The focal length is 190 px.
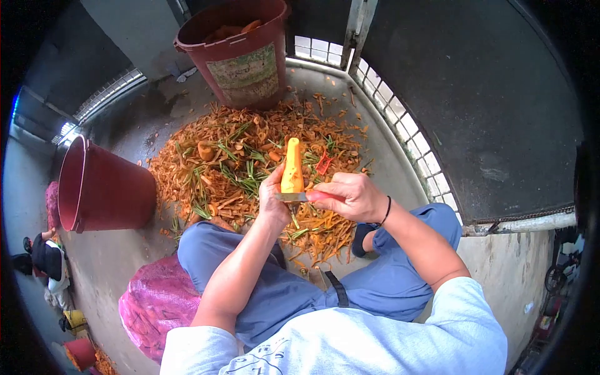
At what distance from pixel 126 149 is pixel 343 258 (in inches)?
59.70

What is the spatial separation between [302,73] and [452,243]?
3.572ft

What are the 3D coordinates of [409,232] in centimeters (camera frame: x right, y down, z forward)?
(21.1, 7.9, 31.1)

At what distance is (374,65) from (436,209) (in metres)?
0.739

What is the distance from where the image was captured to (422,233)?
0.302 meters

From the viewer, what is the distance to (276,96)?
2.890 ft

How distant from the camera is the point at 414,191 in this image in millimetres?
833

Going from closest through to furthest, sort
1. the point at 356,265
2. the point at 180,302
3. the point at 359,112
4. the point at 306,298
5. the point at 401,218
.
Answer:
the point at 401,218, the point at 306,298, the point at 180,302, the point at 356,265, the point at 359,112

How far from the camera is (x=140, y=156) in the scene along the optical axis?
890 mm

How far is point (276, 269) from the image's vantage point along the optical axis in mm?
461

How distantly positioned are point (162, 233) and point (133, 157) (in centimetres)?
55.0

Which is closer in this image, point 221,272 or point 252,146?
point 221,272

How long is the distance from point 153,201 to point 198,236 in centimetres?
75.6

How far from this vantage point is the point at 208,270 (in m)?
0.356

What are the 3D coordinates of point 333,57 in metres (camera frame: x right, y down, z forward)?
(0.203, -0.752, 0.888)

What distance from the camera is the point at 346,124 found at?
91.3 cm

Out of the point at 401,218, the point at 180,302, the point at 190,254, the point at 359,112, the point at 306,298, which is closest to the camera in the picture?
the point at 401,218

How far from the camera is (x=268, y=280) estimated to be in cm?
40.9

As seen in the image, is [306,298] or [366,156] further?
[366,156]

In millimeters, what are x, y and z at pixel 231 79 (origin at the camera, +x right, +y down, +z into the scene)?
(-252, -426, 619)

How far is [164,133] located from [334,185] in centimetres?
110.4

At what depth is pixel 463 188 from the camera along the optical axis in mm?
535

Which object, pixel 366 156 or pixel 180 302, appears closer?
pixel 180 302
